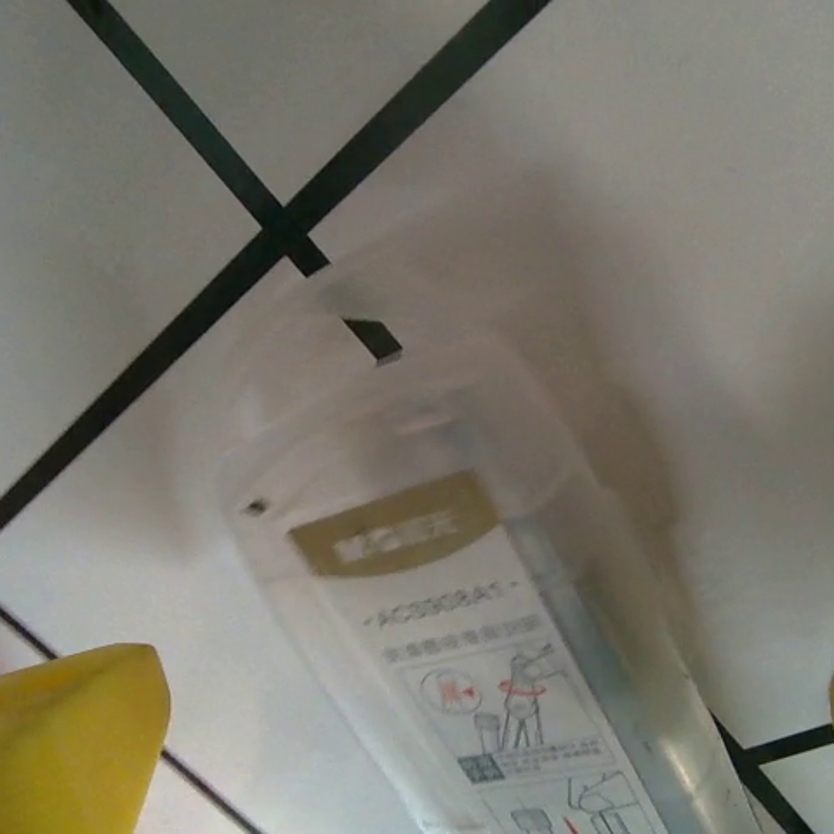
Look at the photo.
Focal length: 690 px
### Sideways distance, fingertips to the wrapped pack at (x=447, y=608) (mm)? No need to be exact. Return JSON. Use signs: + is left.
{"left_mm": 6}

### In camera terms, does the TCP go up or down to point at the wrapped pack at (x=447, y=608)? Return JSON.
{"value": "up"}

